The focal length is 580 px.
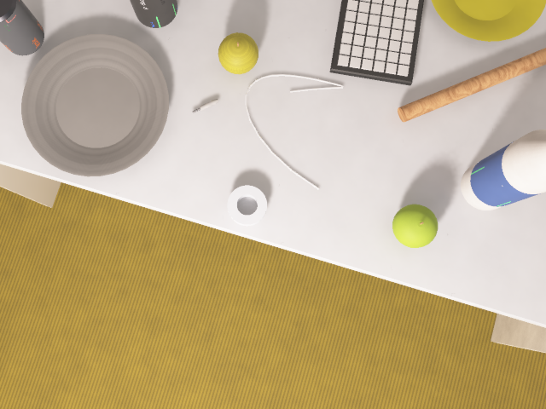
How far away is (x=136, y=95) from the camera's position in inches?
36.24

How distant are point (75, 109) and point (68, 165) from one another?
0.315 feet

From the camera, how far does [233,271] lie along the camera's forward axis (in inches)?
69.58

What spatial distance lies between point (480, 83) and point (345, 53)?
0.213m

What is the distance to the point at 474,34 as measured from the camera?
37.19 inches

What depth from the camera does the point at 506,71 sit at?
36.43 inches

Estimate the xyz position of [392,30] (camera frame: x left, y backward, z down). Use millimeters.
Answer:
(-190, -938, -278)

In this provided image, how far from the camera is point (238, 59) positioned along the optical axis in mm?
884

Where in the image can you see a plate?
[95,105]

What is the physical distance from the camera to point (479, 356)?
1.757m

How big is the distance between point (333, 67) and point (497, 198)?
0.316 meters

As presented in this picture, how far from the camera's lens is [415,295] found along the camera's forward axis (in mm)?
1777

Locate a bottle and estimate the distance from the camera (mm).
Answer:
(529, 166), 719 mm

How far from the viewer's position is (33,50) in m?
0.920

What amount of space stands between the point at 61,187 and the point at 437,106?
126.5 cm

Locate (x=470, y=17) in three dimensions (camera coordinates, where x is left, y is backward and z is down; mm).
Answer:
(-318, -959, -303)
